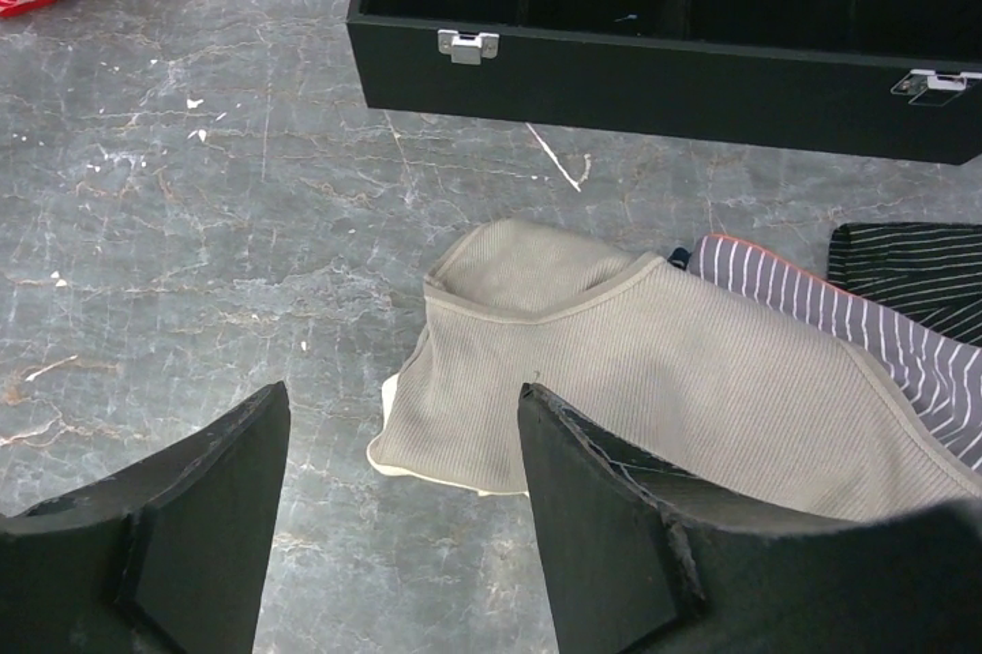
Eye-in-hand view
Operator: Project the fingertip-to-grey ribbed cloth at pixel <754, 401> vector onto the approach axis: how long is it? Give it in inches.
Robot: roughly 1.9 inches
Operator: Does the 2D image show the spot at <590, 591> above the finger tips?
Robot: no
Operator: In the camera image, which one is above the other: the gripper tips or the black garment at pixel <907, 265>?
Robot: the black garment at pixel <907, 265>
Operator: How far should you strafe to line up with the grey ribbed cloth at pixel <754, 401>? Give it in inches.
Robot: right: 5.7 inches
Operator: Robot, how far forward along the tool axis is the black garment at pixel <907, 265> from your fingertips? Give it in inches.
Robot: roughly 5.5 inches
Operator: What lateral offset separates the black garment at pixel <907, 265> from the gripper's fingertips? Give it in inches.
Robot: right: 10.4 inches
